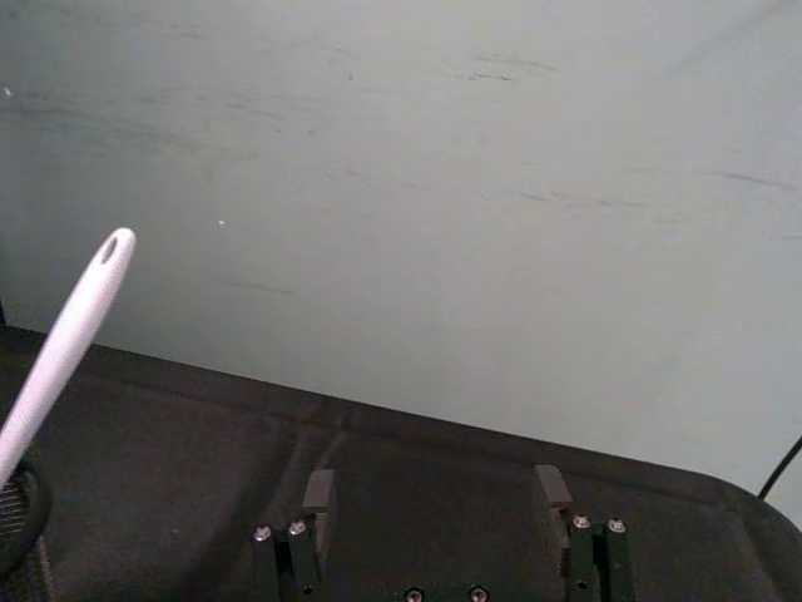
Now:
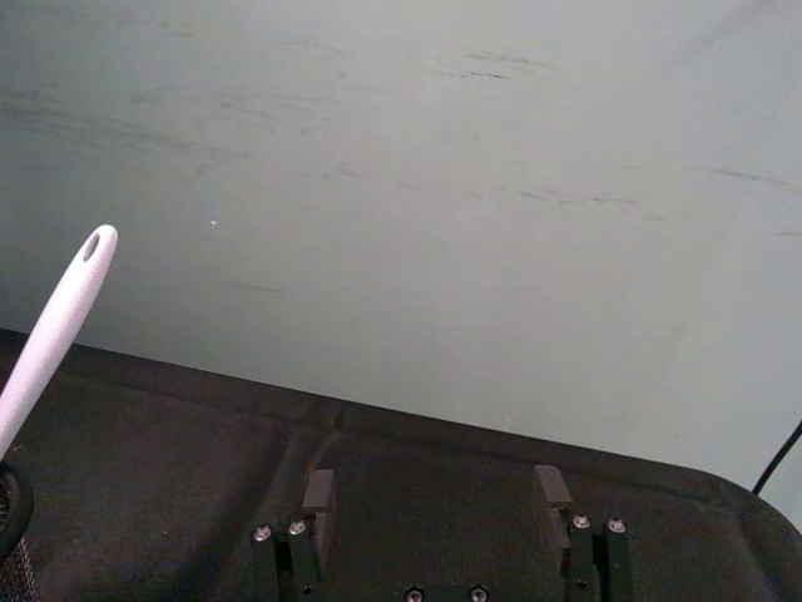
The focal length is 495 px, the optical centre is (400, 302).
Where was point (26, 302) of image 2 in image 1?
[36, 300]
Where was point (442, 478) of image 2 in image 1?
[448, 479]
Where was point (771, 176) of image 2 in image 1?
[779, 179]
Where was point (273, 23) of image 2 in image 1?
[282, 24]
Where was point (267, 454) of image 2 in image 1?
[275, 454]
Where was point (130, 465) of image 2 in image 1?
[141, 464]
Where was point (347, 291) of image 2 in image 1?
[354, 291]
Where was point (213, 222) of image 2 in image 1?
[221, 222]
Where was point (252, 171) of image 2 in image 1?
[260, 171]
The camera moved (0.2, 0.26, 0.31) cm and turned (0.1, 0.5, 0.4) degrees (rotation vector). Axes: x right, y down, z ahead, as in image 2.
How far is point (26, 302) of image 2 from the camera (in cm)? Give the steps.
Match in image 1: (36, 300)
Lens distortion: small
With the camera's turn undone = (36, 300) rotated by (-0.1, -0.5, -0.4) degrees = (29, 303)
Shift in x = 29 − 26 = 3 px, too small to triangulate
Depth by eye ≈ 80.8 cm
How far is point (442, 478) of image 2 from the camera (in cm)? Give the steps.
Match in image 1: (448, 479)
Lens distortion: small
With the camera's turn undone = (448, 479) rotated by (-0.1, -0.5, -0.4) degrees = (445, 480)
Shift in x = 445 − 442 = 3 px, too small to triangulate
Depth by eye ≈ 33.8 cm
